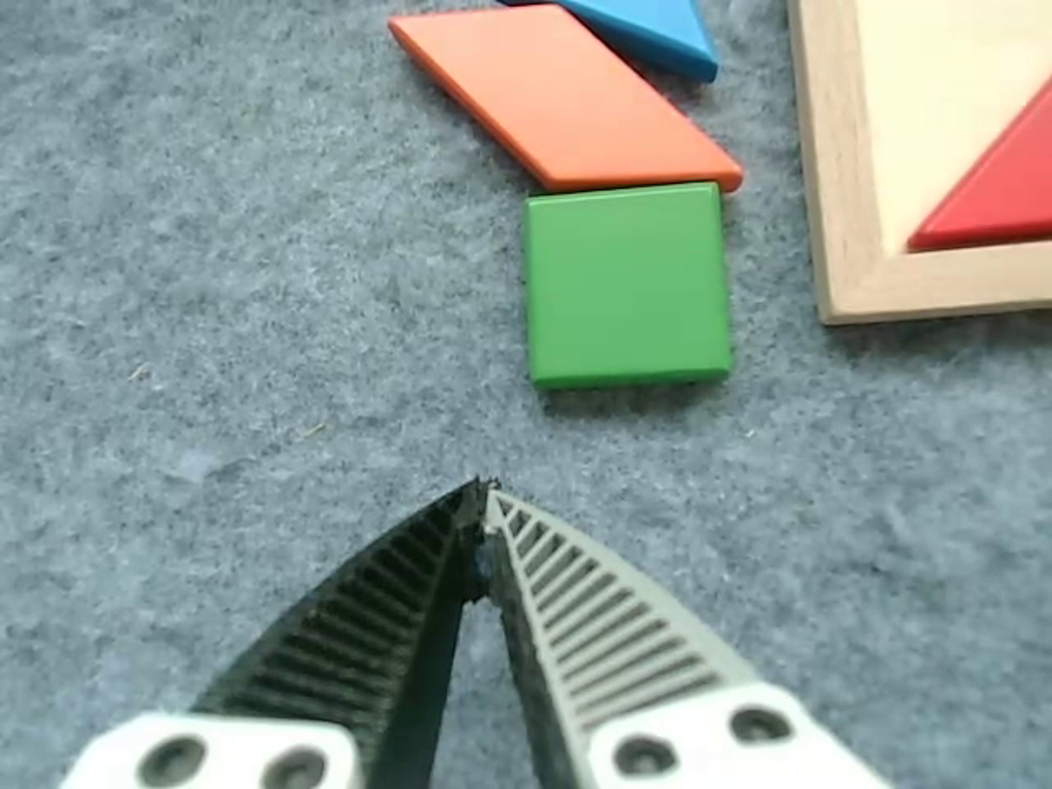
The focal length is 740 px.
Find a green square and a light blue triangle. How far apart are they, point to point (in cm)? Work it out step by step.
Green square: pixel (627, 278), depth ≈ 13.0 cm
Light blue triangle: pixel (663, 33), depth ≈ 13.5 cm
Difference across the image ≈ 4.6 cm
Depth difference = 13.5 − 13.0 = 0.5 cm
Straight-line distance = √(difference across the image² + depth difference²) = √(4.6² + 0.5²) = 4.6 cm
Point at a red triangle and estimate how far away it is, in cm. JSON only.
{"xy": [998, 204], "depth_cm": 12.3}
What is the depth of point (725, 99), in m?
0.142
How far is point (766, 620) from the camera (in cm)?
12.9
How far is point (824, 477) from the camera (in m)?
0.130
